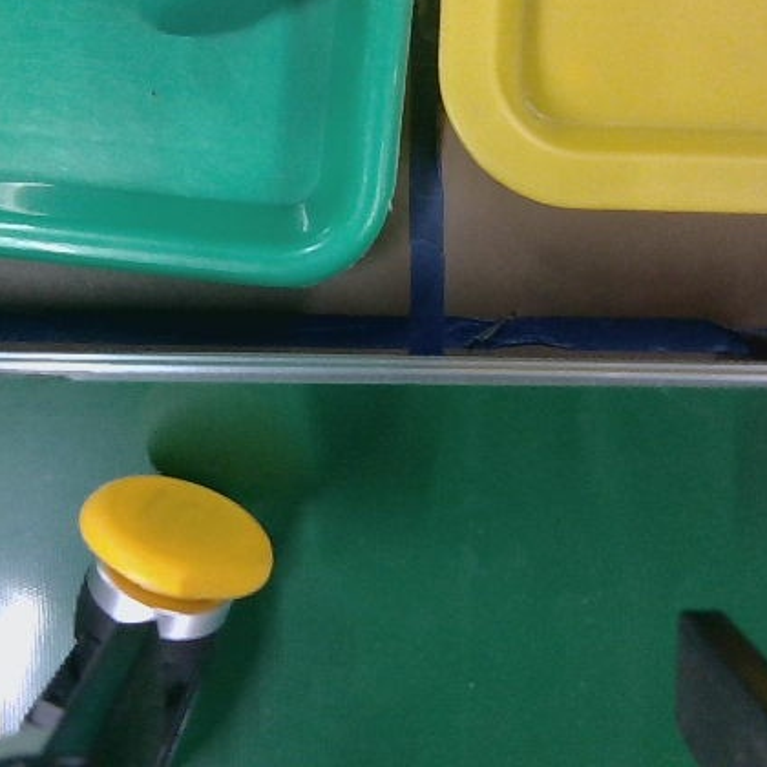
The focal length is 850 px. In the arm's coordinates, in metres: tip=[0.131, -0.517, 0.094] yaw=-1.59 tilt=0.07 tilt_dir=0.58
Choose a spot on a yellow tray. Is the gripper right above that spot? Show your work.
Yellow tray: pixel (669, 50)
Going straight down, the gripper lands at: (409, 581)
Offset right in the picture ≈ 0.076 m
Offset up in the picture ≈ 0.128 m
Picture right, in the arm's axes = (cos(yaw), sin(yaw)) = (cos(-1.59), sin(-1.59)) = (-0.019, -1.000)
Picture up, in the arm's axes = (-sin(yaw), cos(yaw)) = (1.000, -0.019)
Move = offset right · picture right + offset up · picture up = 0.076 · (-0.019, -1.000) + 0.128 · (1.000, -0.019) = (0.127, -0.078) m
Goal = tip + move = (0.131, -0.517) + (0.127, -0.078) = (0.258, -0.595) m
Distance to move = √(0.127² + (-0.078)²) = 0.149 m
Lined up (within 0.02 m)? 0.149 ≥ 0.02, so no
